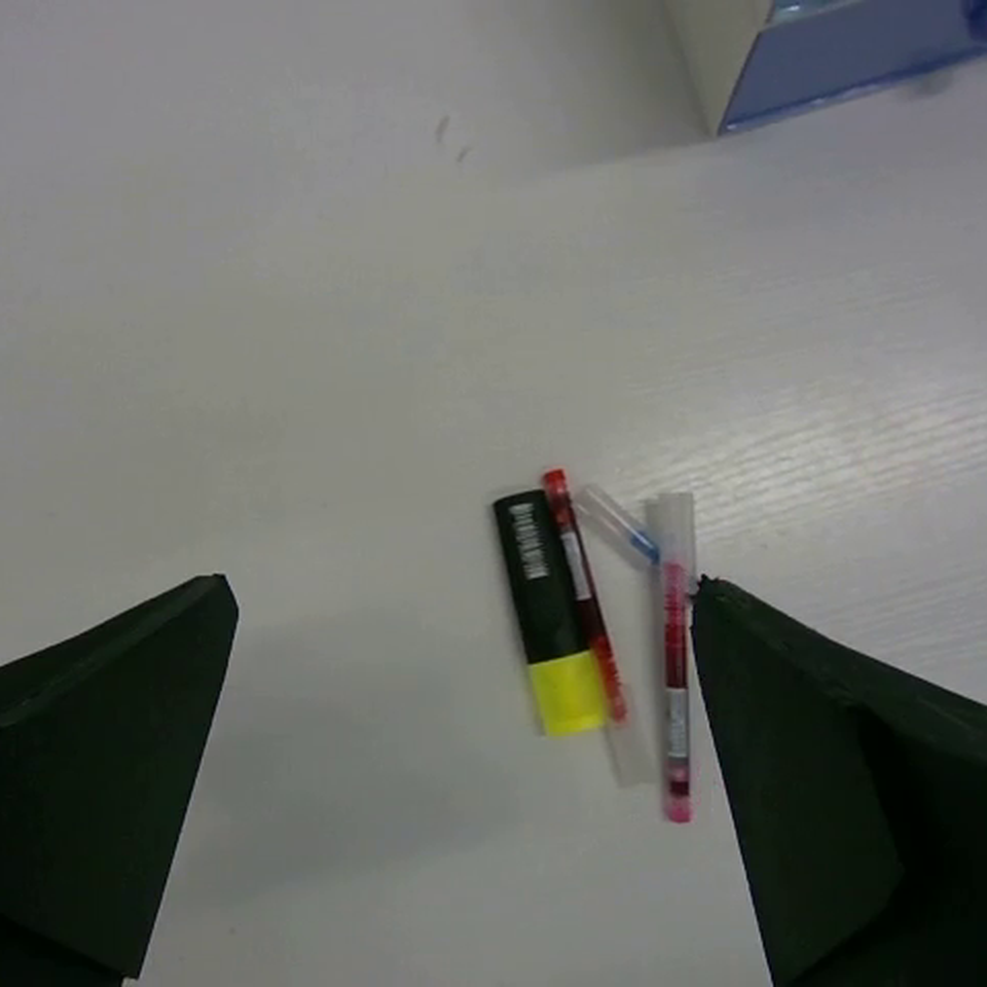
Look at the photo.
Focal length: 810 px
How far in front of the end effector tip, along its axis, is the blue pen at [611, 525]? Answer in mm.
139 mm

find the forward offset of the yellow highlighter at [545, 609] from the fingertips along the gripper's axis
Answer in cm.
10.3 cm

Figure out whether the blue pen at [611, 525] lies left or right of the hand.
Right

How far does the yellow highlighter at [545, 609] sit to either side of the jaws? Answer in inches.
Right by 1.2 in

